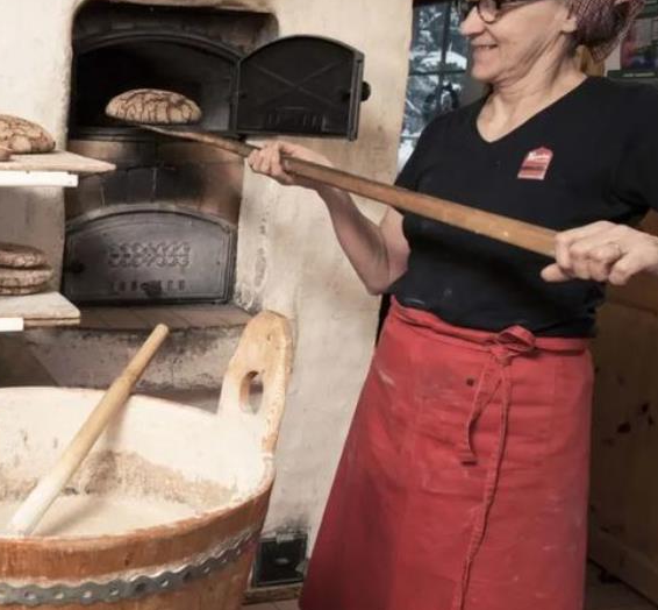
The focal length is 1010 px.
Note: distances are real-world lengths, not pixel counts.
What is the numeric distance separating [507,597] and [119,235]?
141cm

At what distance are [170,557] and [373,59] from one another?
1658 mm

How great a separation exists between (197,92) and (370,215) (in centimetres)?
56

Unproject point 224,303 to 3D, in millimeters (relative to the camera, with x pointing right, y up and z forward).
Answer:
(-276, 5, 2656)

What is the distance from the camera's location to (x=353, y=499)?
1750 millimetres

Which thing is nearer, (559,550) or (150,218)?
(559,550)

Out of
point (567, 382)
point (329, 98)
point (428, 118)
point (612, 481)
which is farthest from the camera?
point (428, 118)

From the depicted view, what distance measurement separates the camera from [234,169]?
2625 mm

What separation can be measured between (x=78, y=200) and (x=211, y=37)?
52 cm

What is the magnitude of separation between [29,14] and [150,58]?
1.55ft

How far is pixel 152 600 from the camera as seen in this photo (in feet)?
3.45

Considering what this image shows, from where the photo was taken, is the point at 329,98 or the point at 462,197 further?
the point at 329,98

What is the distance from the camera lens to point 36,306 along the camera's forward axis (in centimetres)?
180

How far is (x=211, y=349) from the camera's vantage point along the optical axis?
7.88 feet

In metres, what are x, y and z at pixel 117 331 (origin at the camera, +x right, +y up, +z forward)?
(-0.49, -0.06, 2.30)

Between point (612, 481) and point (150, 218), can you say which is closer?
point (150, 218)

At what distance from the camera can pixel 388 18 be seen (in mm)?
2432

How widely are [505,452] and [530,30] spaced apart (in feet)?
2.07

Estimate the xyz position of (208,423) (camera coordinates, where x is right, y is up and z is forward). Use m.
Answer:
(-0.17, -0.17, 1.40)

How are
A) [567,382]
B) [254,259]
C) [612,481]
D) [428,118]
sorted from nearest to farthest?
[567,382] < [254,259] < [612,481] < [428,118]

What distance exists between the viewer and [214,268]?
2634mm

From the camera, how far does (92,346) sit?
89.7 inches

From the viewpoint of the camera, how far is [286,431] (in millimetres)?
2587
